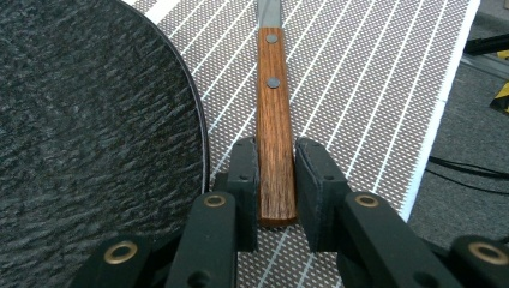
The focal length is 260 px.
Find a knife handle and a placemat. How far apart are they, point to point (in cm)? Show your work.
Knife handle: at (277, 201), depth: about 8.7 cm
Placemat: at (373, 51), depth: about 14.1 cm
Difference across the image: about 9.0 cm
Depth difference = 14.1 - 8.7 = 5.4 cm
Distance = sqrt(difference across the image^2 + depth difference^2) = sqrt(9.0^2 + 5.4^2) = 10.5 cm
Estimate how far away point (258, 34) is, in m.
0.132
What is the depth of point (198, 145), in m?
0.094
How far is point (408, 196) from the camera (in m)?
0.112
